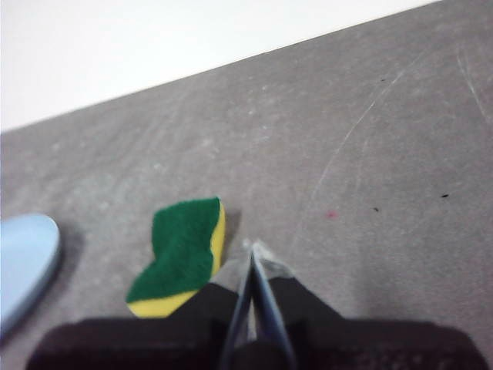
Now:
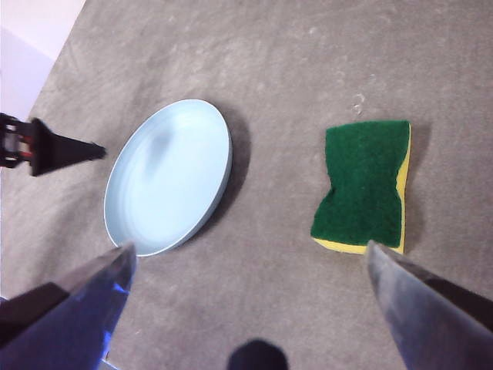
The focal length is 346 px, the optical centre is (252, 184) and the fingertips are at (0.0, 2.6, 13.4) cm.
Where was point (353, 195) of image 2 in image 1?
[171, 254]
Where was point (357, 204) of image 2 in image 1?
[173, 258]
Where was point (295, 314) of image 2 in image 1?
out of view
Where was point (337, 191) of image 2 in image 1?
[159, 258]
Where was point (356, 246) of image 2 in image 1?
[168, 300]
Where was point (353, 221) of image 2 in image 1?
[169, 274]
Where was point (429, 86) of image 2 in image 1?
[240, 189]
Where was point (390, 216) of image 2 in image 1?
[202, 264]
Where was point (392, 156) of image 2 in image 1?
[206, 222]
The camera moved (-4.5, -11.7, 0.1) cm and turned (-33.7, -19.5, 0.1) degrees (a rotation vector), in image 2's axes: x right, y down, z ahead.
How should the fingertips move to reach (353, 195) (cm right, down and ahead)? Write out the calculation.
Match in image 1: (171, 254)
Lens distortion: small
Corrected for the turn = (171, 254) rotated by (33.7, 19.5, -0.1) degrees = (293, 41)
Shift in y = 41 - 195 = -154 px
Pixels from centre = 41 - 184 = -143 px
Depth = (focal length · move down - pixels from centre · move ahead) / shift = (346 · (-11.7) - (-143) · 0.1) / (-154) = (-4048.2 - (-14.3)) / (-154) = -4033.9 / (-154) = 26.2 cm
Right of the camera = (x - centre x) · depth / focal length = (353 - 252) · 26.2 / 346 = 7.6 cm
Down from the camera = (y - centre y) · depth / focal length = (195 - 184) · 26.2 / 346 = 0.8 cm
Offset = (right, down, depth) - fingertips = (7.6, 0.8, 26.2) - (0.0, 2.6, 13.4) = (7.6, -1.8, 12.8) cm
Would closing now pinch that exact spot? no
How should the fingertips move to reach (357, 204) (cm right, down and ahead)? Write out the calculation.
Match in image 1: (173, 258)
Lens distortion: small
Corrected for the turn = (173, 258) rotated by (33.7, 19.5, -0.1) degrees = (295, 45)
Shift in y = 45 - 204 = -159 px
Pixels from centre = 45 - 184 = -139 px
Depth = (focal length · move down - pixels from centre · move ahead) / shift = (346 · (-11.7) - (-139) · 0.1) / (-159) = (-4048.2 - (-13.9)) / (-159) = -4034.3 / (-159) = 25.4 cm
Right of the camera = (x - centre x) · depth / focal length = (357 - 252) · 25.4 / 346 = 7.7 cm
Down from the camera = (y - centre y) · depth / focal length = (204 - 184) · 25.4 / 346 = 1.5 cm
Offset = (right, down, depth) - fingertips = (7.7, 1.5, 25.4) - (0.0, 2.6, 13.4) = (7.7, -1.1, 12.0) cm
Would closing now pinch that exact spot? no
